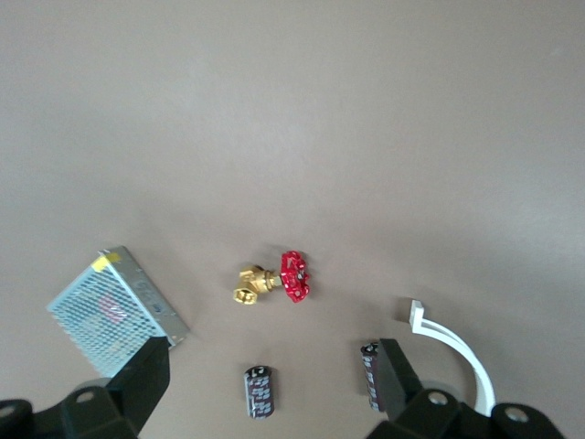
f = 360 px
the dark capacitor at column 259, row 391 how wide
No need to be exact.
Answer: I'd put it at 3 centimeters.
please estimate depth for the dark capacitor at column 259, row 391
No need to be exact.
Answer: 38 centimeters, roughly.
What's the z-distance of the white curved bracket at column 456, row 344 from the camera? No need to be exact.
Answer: Around 34 centimeters.
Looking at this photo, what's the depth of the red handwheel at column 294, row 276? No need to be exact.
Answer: I'd say 34 centimeters.
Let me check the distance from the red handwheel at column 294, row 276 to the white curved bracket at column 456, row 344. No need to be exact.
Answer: Looks like 17 centimeters.
